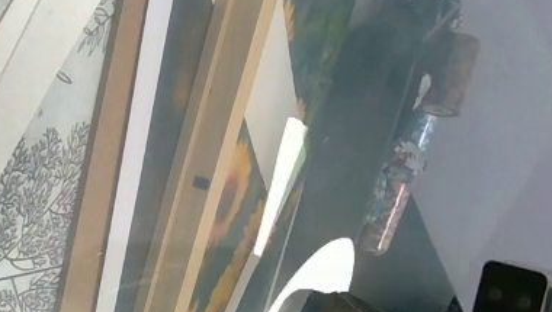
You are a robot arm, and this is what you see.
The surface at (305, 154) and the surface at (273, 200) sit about 52 millimeters from each other.
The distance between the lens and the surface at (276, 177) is 393 millimeters.
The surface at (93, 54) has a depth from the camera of 163 millimeters.
